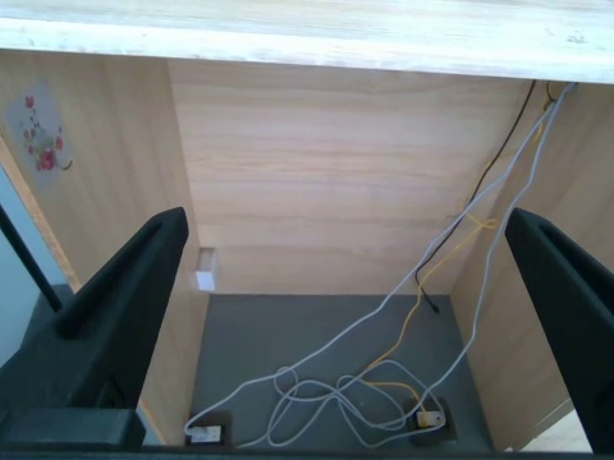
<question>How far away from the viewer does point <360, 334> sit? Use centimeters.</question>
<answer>117.2 centimetres</answer>
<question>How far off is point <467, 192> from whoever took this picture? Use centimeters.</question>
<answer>99.2 centimetres</answer>
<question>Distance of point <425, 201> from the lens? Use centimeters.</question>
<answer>100.8 centimetres</answer>
